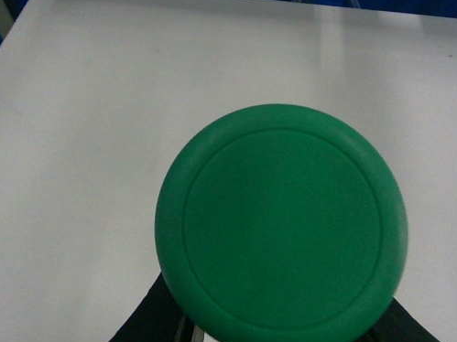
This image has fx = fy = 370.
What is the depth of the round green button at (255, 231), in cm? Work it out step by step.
Real size ≈ 4.3 cm
Edge pixels: (155, 231), (407, 231)
Size in the image = 407 − 155 = 252 px
Distance from the camera = focal length × real size / size in the image = 370 × 4.3 / 252 = 6.3 cm
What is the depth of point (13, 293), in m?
0.248
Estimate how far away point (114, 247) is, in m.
0.269
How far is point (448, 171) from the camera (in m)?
0.325
